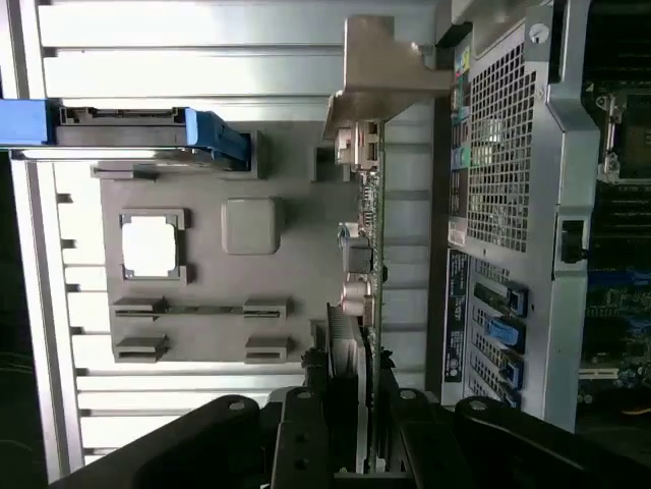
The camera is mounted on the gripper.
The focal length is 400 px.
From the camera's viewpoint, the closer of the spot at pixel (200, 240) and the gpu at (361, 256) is the gpu at (361, 256).
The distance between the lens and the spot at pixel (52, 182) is 34.4cm.
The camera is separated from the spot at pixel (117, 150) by 19.1cm.
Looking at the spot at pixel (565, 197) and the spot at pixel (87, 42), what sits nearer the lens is the spot at pixel (565, 197).
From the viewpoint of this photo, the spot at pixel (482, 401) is 10.4cm away.
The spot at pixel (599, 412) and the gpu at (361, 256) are 34.5cm apart.
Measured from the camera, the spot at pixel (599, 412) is 34.8cm away.
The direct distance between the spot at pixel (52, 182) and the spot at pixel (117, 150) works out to 20.5cm.
